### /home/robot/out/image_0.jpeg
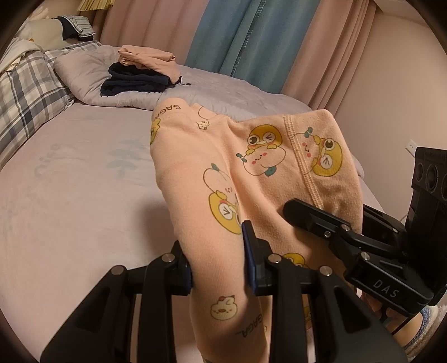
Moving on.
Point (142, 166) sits 0.251 m from the camera.
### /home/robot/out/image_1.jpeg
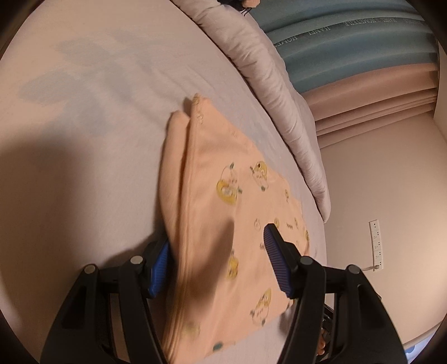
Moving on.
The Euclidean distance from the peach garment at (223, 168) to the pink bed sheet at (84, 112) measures 0.124 m.
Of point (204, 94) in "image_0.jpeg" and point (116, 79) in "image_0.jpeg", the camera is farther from point (204, 94) in "image_0.jpeg".
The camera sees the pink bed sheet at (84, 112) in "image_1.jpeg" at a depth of 0.075 m.
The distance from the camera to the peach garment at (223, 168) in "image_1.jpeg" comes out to 0.156 m.
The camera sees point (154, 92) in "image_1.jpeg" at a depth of 0.127 m.
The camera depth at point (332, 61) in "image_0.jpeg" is 0.715 m.
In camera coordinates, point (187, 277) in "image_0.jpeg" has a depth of 0.061 m.
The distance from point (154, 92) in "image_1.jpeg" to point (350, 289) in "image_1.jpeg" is 0.187 m.
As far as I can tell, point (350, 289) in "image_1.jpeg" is 0.048 m from the camera.
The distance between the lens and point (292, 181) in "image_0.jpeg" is 0.101 m.
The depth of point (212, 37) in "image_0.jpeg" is 0.650 m.
